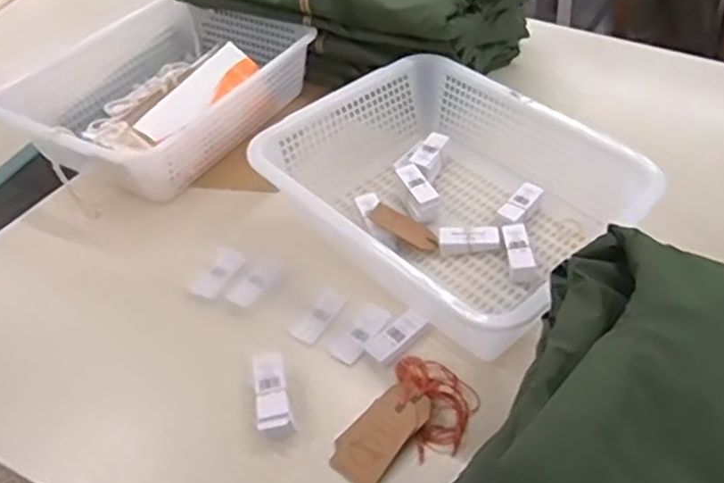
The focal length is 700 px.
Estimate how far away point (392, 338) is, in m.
0.850
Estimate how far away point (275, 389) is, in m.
0.773
